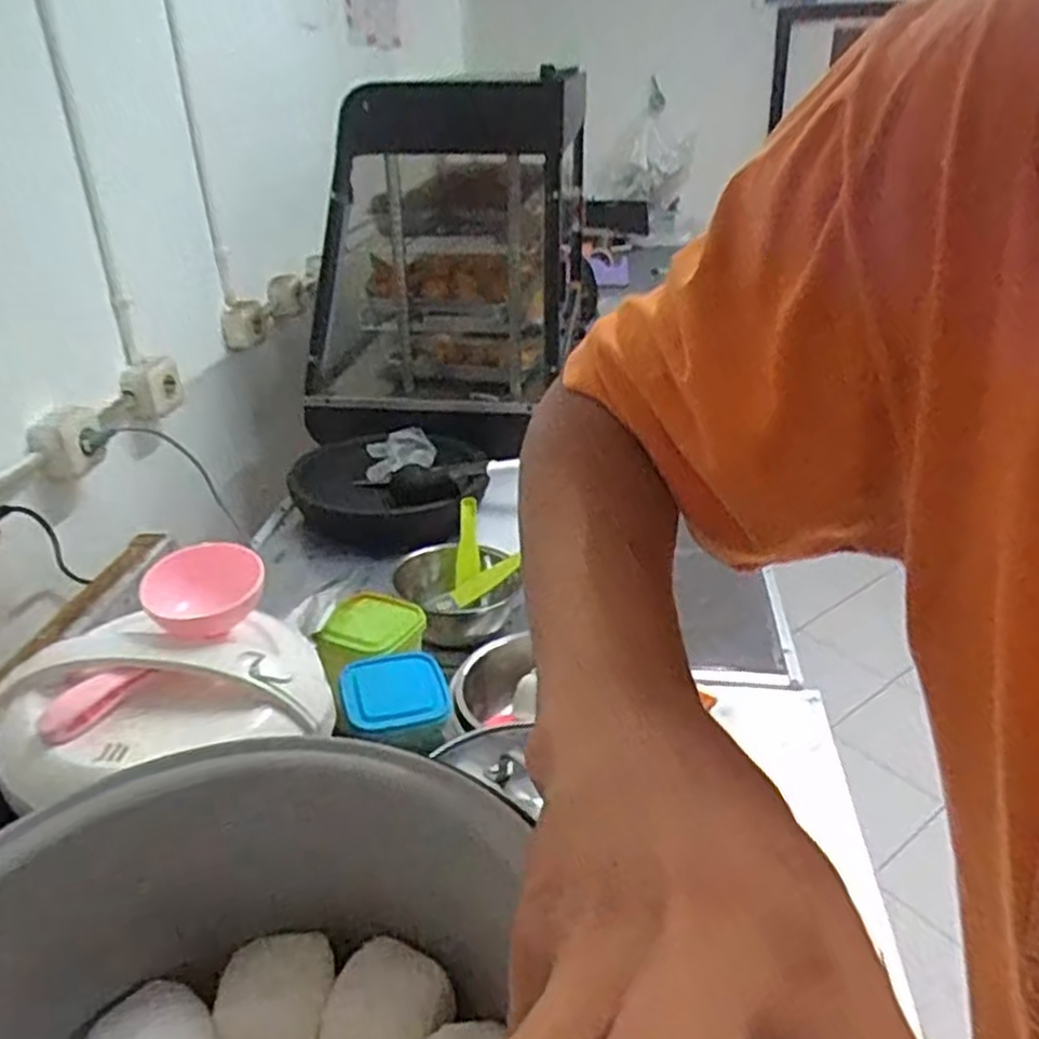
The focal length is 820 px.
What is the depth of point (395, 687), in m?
0.768
